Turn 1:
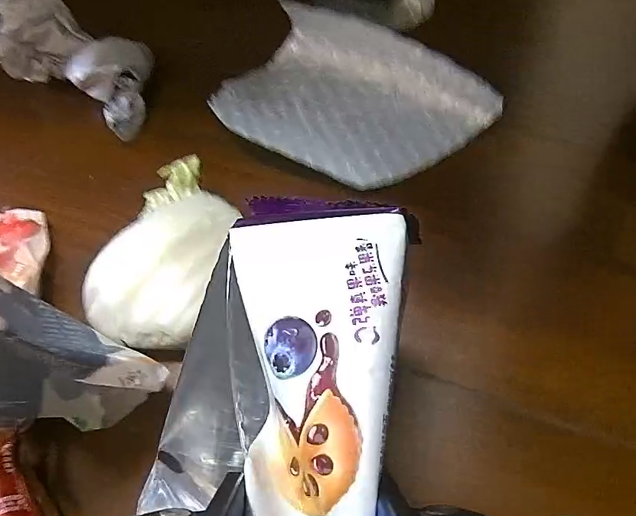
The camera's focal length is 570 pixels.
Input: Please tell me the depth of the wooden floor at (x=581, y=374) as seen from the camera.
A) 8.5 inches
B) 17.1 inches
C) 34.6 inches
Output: A
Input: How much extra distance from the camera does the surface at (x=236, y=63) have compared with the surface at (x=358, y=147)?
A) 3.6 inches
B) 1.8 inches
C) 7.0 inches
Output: B
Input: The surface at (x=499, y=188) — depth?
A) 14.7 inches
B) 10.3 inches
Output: B
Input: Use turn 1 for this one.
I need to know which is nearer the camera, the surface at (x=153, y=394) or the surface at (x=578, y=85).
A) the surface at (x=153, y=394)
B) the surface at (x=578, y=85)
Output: A
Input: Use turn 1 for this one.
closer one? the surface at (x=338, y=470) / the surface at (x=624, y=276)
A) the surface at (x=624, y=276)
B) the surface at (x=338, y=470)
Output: B
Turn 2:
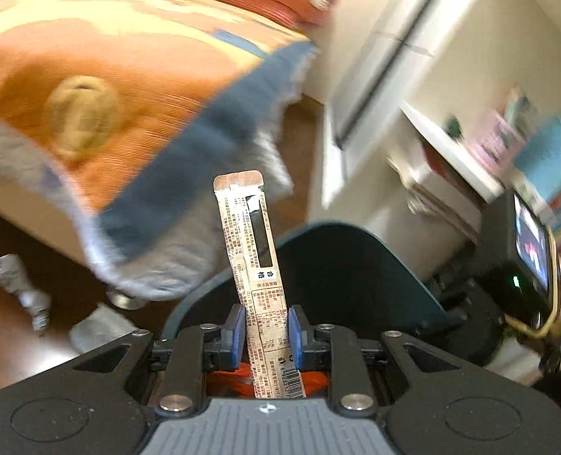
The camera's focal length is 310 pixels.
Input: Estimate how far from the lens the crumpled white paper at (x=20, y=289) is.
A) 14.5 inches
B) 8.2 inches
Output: A
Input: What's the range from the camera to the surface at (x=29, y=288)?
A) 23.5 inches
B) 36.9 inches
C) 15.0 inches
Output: C
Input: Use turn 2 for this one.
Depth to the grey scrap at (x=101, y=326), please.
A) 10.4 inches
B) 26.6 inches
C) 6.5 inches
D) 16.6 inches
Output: D
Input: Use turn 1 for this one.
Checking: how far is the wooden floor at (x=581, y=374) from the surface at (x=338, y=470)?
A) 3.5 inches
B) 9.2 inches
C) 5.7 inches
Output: C
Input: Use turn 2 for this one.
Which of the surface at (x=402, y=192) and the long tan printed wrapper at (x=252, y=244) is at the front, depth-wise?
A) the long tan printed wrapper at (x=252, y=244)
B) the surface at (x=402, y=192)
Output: A
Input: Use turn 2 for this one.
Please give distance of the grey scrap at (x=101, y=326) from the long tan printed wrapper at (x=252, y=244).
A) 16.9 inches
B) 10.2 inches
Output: A
